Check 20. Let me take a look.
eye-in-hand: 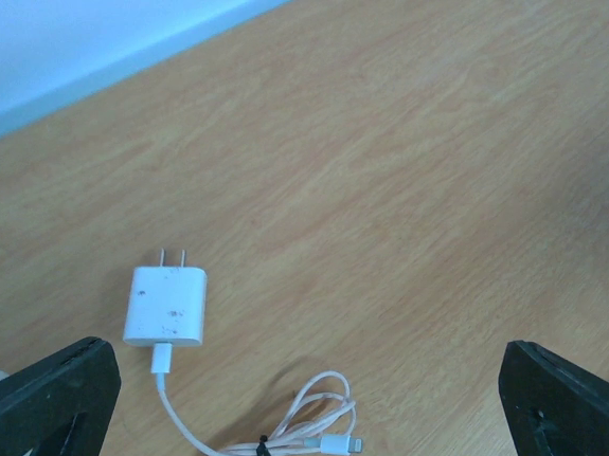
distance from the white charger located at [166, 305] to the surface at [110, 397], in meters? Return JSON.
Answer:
{"estimate_m": 0.146}
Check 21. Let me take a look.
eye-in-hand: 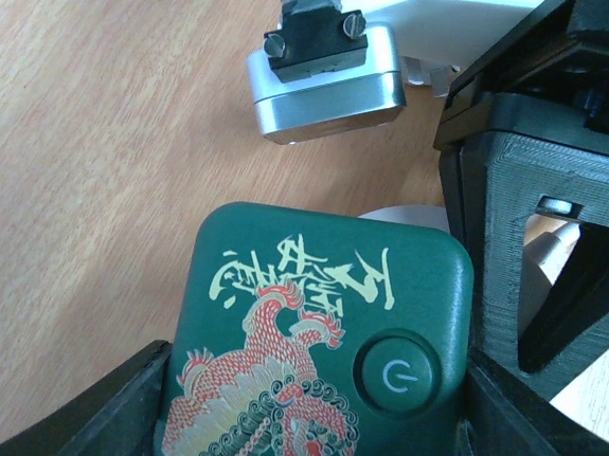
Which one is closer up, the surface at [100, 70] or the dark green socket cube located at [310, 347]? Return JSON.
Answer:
{"estimate": "dark green socket cube located at [310, 347]"}
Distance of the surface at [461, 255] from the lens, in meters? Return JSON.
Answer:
{"estimate_m": 0.082}
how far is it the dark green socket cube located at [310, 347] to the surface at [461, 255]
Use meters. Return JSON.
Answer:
{"estimate_m": 0.034}
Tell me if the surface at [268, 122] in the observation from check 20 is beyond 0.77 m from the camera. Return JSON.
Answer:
{"estimate": false}
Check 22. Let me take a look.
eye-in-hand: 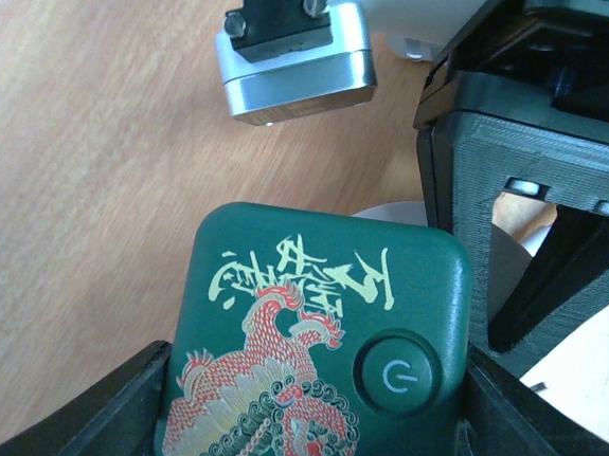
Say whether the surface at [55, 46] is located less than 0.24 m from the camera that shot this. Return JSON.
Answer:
{"estimate": true}
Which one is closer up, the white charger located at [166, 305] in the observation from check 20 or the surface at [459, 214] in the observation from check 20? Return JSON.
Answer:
{"estimate": "white charger located at [166, 305] in the observation from check 20"}
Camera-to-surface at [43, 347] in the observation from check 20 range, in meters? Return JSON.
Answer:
{"estimate_m": 0.247}
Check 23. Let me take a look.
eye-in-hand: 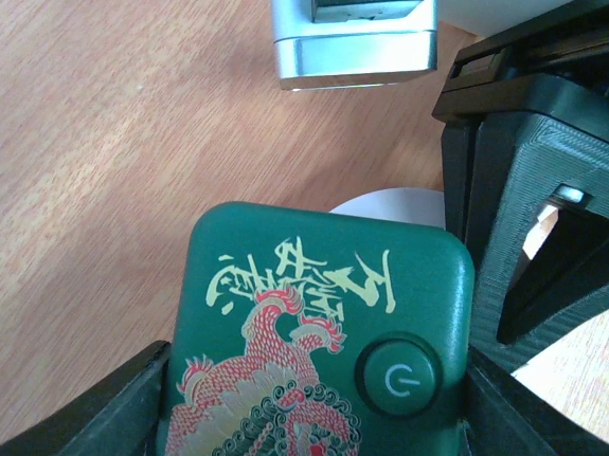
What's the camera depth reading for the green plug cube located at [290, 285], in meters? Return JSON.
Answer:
{"estimate_m": 0.081}
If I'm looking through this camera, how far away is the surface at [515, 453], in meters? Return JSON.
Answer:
{"estimate_m": 0.066}
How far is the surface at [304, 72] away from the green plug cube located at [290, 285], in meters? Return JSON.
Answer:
{"estimate_m": 0.051}
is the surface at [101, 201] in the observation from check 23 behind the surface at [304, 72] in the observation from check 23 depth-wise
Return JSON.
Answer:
{"estimate": true}
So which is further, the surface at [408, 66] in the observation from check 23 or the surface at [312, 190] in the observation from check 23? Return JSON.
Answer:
{"estimate": "surface at [312, 190] in the observation from check 23"}
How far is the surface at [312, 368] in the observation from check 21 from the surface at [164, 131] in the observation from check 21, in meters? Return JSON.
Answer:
{"estimate_m": 0.138}
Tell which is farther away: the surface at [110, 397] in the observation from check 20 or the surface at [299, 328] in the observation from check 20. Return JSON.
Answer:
{"estimate": "surface at [299, 328] in the observation from check 20"}
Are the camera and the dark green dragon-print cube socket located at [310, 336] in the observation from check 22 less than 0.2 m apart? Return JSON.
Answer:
{"estimate": true}
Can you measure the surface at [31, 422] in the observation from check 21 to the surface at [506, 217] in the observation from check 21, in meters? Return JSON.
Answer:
{"estimate_m": 0.177}
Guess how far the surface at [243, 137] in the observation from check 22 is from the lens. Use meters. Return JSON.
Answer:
{"estimate_m": 0.180}
